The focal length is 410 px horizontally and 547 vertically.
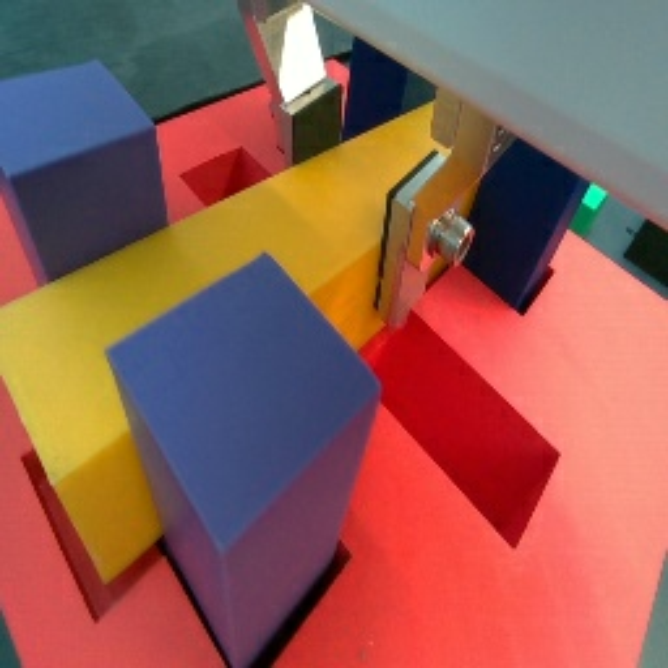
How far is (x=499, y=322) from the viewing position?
15.6 cm

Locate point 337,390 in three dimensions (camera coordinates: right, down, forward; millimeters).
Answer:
(2, 6, 62)

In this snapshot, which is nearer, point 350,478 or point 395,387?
point 350,478

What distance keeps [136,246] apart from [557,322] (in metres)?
0.152

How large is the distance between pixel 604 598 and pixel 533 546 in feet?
0.062

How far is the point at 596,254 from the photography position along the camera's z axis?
18.8cm

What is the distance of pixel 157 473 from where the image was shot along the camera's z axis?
2.54 inches

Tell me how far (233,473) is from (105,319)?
0.054m

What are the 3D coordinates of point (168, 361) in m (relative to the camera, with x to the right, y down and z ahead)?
(-0.023, 0.003, 0.061)

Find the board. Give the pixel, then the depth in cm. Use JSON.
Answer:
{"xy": [562, 340], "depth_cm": 15.6}

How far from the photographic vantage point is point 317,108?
5.11 inches

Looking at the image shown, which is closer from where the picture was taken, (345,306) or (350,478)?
(350,478)

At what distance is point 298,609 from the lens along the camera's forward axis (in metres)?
0.115

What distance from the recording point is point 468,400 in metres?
0.149

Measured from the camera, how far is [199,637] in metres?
0.090

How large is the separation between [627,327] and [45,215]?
0.199 m

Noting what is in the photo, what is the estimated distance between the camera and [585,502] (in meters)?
0.121

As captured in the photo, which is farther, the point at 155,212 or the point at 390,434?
the point at 390,434
